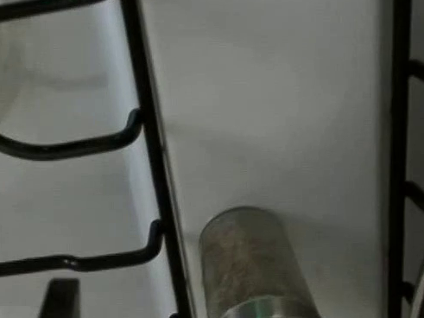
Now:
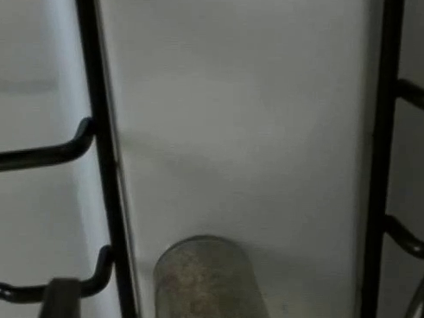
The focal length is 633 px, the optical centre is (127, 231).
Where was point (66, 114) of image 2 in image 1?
[117, 107]
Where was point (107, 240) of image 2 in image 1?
[157, 215]
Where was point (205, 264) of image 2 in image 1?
[245, 231]
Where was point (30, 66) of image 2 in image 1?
[84, 66]
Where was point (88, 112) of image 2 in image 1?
[136, 104]
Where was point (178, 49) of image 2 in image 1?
[212, 45]
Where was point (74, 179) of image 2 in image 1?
[126, 163]
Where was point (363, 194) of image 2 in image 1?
[384, 163]
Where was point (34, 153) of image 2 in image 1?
[93, 142]
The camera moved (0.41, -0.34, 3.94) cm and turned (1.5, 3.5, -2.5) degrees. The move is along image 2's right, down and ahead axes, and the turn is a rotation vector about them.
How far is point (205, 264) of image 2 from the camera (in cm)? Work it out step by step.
Same point in image 1: (245, 231)
Lens distortion: small
With the camera's turn undone = (245, 231) rotated by (-1.5, -3.5, 2.5) degrees = (205, 252)
Parallax in y = 252 − 264 = -12 px
Pixels from centre = 252 − 231 = 21 px
Depth = (focal length × move down − pixels from centre × move ahead) ÷ parallax = (633 × (-0.34) − 21 × 3.94) ÷ (-12) = (-215.22 − 82.74) ÷ (-12) = -297.96 ÷ (-12) = 24.8 cm
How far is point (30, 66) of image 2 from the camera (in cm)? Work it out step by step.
Same point in image 1: (84, 66)
Lens distortion: small
With the camera's turn undone = (84, 66) rotated by (-1.5, -3.5, 2.5) degrees = (52, 80)
Parallax in x = 52 − 30 = 22 px
Pixels from centre = 52 − 127 = -75 px
Depth = (focal length × move right − pixels from centre × move ahead) ÷ parallax = (633 × 0.41 − (-75) × 3.94) ÷ 22 = (259.53 − (-295.5)) ÷ 22 = 555.03 ÷ 22 = 25.2 cm
